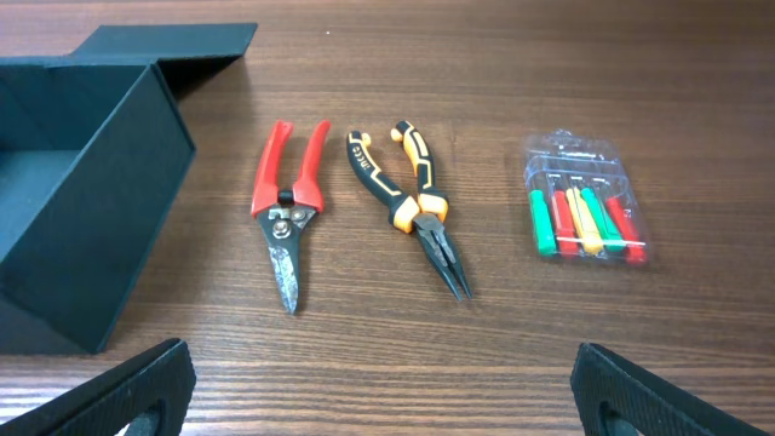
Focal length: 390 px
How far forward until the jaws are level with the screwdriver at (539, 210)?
18.0 cm
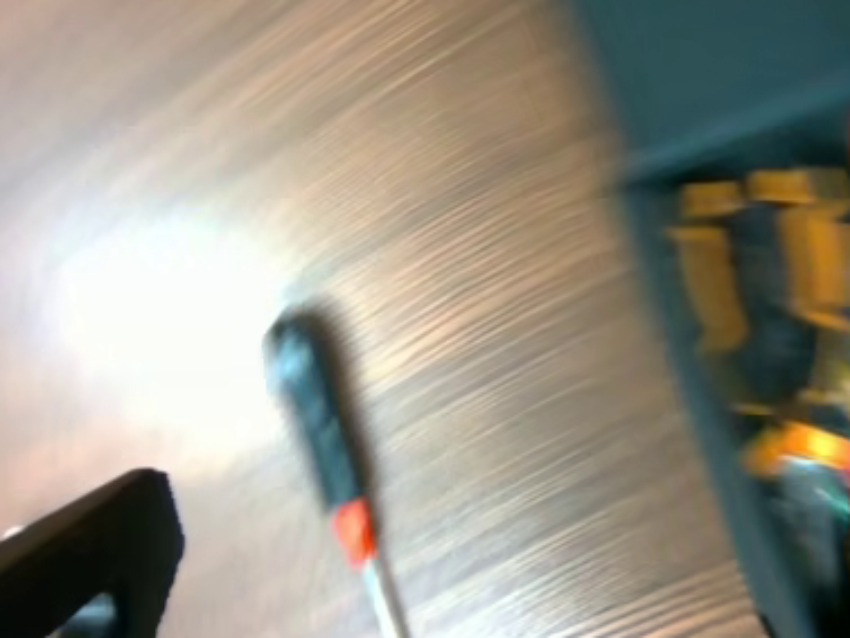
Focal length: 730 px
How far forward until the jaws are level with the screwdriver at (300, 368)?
15.3 cm
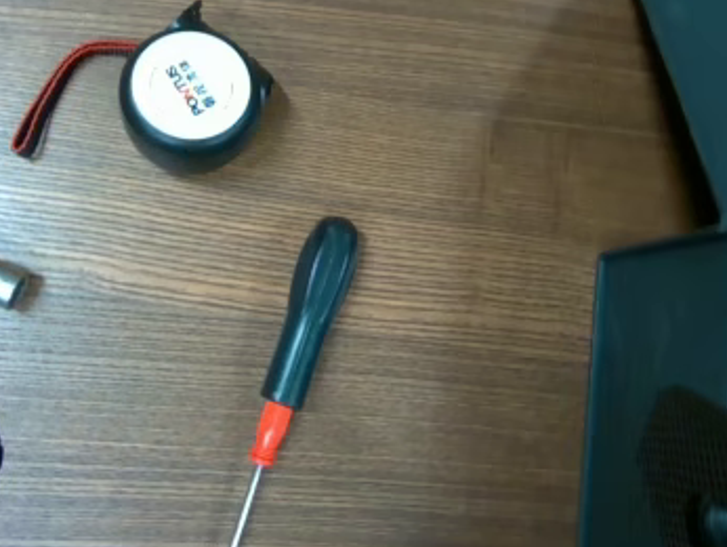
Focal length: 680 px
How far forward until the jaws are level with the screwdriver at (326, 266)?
15.5 cm
